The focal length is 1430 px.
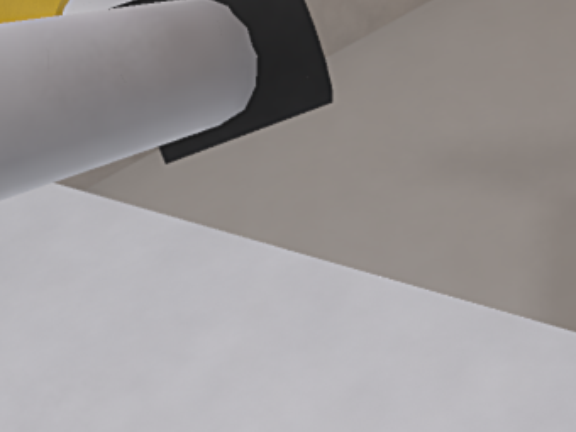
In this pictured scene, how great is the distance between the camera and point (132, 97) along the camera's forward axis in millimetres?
450

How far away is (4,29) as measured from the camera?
41.4 cm

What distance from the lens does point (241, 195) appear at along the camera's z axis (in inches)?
112.30

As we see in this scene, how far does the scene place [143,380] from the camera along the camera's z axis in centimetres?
96.7
